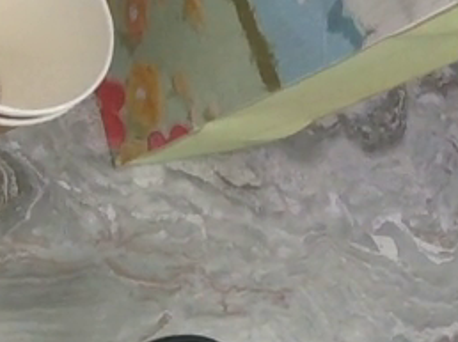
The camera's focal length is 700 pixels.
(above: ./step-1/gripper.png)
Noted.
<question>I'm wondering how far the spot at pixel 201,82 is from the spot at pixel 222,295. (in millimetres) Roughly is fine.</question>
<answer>Approx. 166 millimetres</answer>
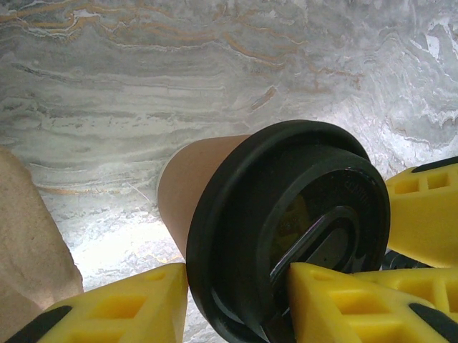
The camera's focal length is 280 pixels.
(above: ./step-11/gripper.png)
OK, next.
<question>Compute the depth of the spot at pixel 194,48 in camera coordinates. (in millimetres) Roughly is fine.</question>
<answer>Approx. 165 millimetres</answer>
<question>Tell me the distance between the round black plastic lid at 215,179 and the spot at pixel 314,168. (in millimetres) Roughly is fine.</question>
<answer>Approx. 31 millimetres</answer>
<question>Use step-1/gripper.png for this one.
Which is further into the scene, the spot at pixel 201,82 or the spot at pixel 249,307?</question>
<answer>The spot at pixel 249,307</answer>
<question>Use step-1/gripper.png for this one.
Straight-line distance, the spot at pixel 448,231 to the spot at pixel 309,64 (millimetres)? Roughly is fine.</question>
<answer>Approx. 412 millimetres</answer>
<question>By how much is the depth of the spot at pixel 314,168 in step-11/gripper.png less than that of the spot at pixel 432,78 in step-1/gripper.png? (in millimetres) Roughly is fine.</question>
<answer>627 millimetres</answer>
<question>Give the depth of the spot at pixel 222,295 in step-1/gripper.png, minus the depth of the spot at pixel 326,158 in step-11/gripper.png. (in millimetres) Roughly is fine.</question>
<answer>376 millimetres</answer>
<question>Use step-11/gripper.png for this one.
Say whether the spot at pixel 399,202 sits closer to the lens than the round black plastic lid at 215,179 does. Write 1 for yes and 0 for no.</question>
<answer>0</answer>
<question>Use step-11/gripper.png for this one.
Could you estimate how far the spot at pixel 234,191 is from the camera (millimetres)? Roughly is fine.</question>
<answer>Approx. 88 millimetres</answer>
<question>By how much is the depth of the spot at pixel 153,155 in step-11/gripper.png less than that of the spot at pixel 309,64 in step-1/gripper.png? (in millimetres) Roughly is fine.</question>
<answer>134 millimetres</answer>
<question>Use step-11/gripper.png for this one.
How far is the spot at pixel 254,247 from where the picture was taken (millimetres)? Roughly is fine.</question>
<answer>Approx. 79 millimetres</answer>
